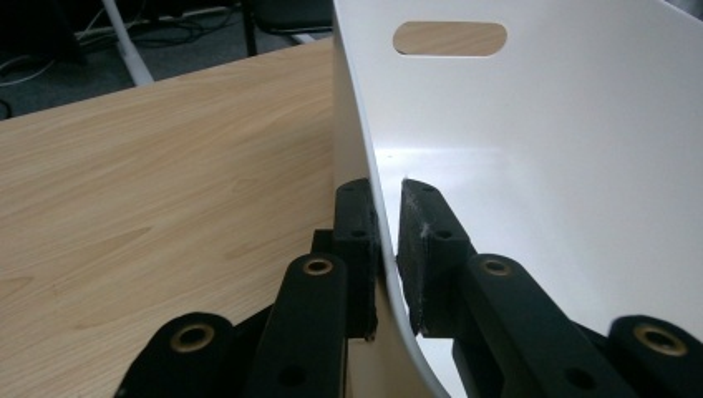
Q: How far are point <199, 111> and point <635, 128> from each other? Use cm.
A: 35.1
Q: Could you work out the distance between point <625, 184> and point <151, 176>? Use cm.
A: 33.9
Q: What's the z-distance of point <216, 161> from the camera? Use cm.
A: 30.5
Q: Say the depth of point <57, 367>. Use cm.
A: 19.2
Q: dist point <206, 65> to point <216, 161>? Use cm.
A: 149.4
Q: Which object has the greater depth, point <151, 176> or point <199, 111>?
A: point <199, 111>
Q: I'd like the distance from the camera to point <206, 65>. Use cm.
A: 158.5
